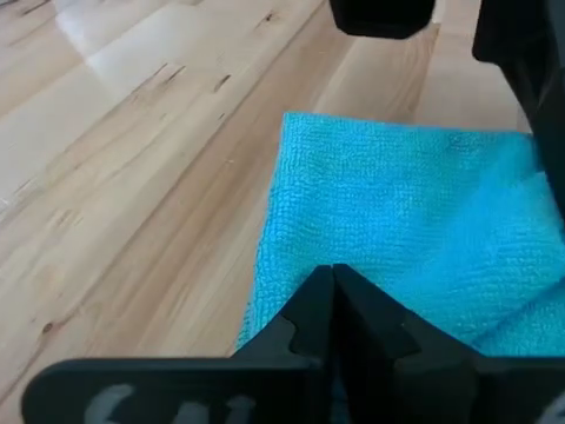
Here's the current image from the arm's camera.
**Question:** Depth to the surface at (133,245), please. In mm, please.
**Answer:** About 124 mm

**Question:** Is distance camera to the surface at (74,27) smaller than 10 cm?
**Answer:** No

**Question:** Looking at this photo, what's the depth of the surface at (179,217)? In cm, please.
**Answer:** About 13.1 cm

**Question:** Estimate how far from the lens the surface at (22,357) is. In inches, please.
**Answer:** About 4.0 in

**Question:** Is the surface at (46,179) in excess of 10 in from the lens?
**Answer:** No

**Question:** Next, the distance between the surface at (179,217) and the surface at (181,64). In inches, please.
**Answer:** About 4.0 in

